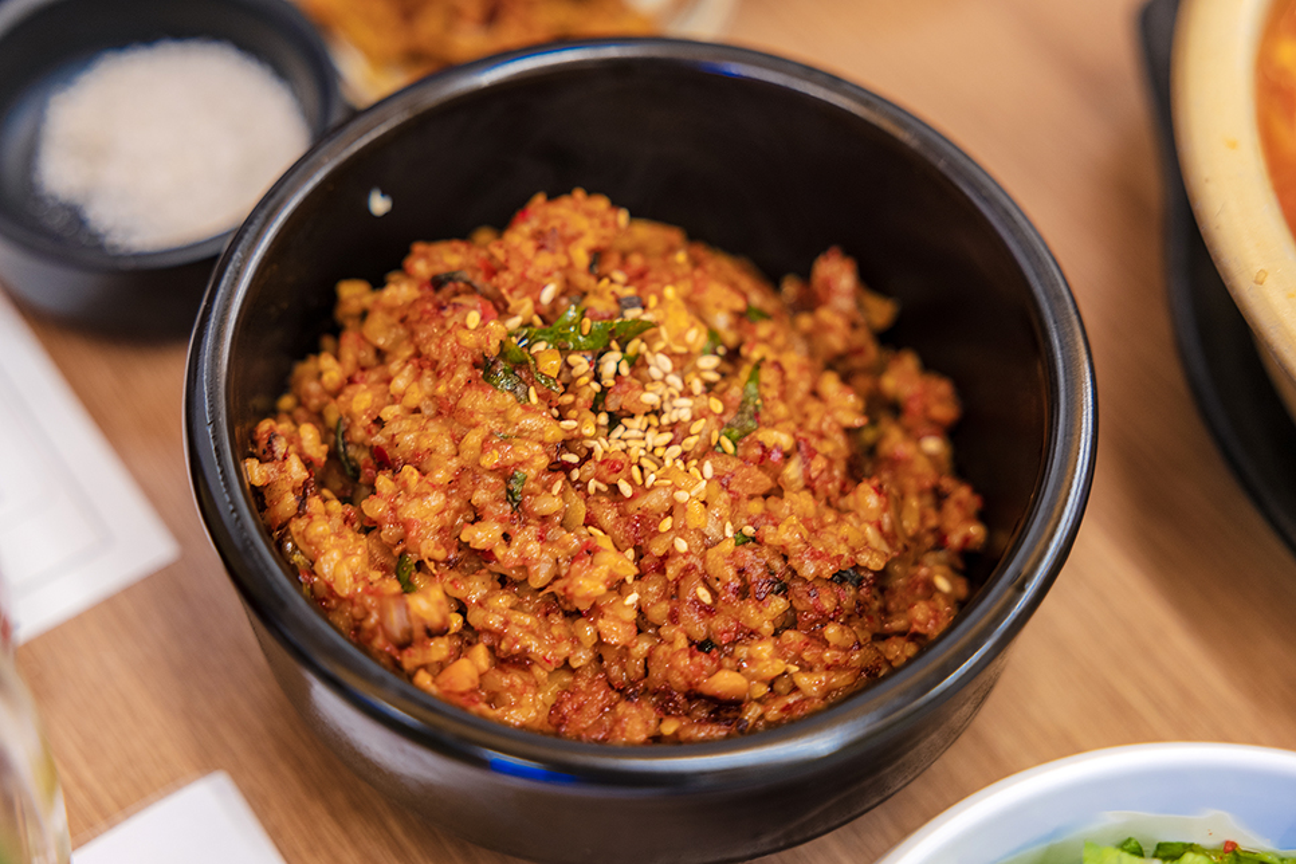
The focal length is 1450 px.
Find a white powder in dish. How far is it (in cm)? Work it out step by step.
Position in the image: (167, 141)
Opposite edges: (35, 173), (301, 109)
Apparent size = √((301 − 35)² + (173 − 109)²) = 274 px
True size ≈ 5.8 cm
Depth = focal length × true size / apparent size = 1450 × 5.8 / 274 = 30.7 cm
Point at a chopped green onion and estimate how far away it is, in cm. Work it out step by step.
Position in the image: (589, 340)
Opposite edges: (517, 333), (656, 325)
Apparent size = √((656 − 517)² + (333 − 325)²) = 139 px
True size ≈ 2.4 cm
Depth = focal length × true size / apparent size = 1450 × 2.4 / 139 = 25.0 cm
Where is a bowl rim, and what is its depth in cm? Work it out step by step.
Position in the image: (648, 762)
Opposite edges: (192, 447), (1091, 467)
Apparent size = √((1091 − 192)² + (467 − 447)²) = 899 px
True size ≈ 13.2 cm
Depth = focal length × true size / apparent size = 1450 × 13.2 / 899 = 21.3 cm
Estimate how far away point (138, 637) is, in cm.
26.2
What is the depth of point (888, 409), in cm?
28.2
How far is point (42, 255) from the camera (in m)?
0.270
